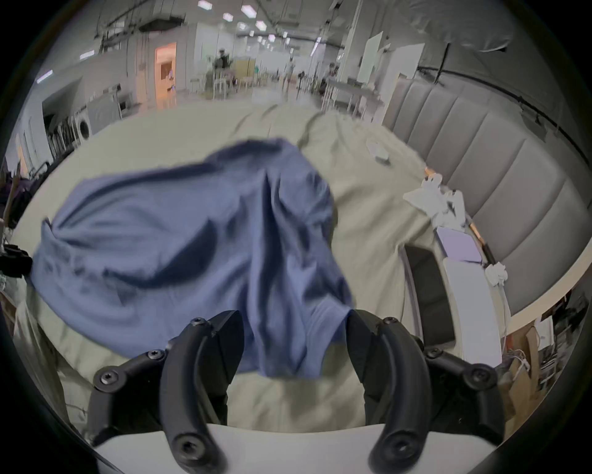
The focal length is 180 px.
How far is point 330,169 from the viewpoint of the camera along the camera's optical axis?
0.337 metres

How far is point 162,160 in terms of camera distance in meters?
0.286

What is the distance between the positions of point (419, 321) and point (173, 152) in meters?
0.550

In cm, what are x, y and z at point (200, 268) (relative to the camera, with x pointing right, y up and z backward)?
(-10.1, -3.3, -16.4)

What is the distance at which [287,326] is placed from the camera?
5.73 inches

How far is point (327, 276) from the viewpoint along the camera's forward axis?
171mm

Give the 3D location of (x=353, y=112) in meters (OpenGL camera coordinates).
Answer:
(1.419, 3.090, -3.488)

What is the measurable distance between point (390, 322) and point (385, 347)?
1.8 cm

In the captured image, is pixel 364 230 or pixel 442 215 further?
pixel 442 215

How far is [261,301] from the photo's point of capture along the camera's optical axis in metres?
0.151

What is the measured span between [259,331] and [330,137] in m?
0.523

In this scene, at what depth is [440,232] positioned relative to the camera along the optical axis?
27.4 centimetres

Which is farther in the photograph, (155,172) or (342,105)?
(342,105)

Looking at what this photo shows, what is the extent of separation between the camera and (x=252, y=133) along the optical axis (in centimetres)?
41.0

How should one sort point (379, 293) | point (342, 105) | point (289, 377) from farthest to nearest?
point (342, 105), point (379, 293), point (289, 377)

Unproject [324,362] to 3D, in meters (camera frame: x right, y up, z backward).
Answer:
(0.026, -0.114, -0.132)

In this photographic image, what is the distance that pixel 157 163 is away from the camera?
280 mm

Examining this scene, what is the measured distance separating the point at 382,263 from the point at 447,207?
12.24 inches

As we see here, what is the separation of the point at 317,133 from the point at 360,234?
0.393m

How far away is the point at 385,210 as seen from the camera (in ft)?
0.931

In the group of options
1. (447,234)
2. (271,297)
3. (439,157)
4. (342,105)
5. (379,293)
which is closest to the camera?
(271,297)

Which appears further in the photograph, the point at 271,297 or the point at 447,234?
the point at 447,234

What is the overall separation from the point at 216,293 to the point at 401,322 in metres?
0.203
